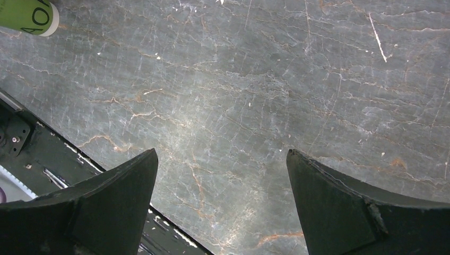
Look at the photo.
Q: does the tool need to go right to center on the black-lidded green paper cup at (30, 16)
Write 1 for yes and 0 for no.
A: 0
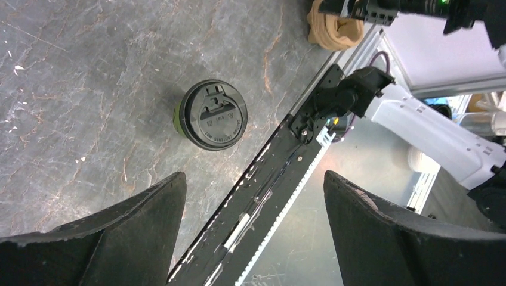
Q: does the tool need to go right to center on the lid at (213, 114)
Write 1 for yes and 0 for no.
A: 0
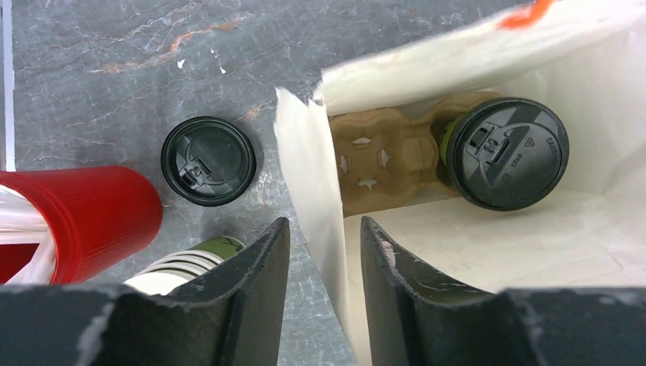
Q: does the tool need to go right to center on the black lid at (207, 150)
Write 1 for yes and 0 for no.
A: 0
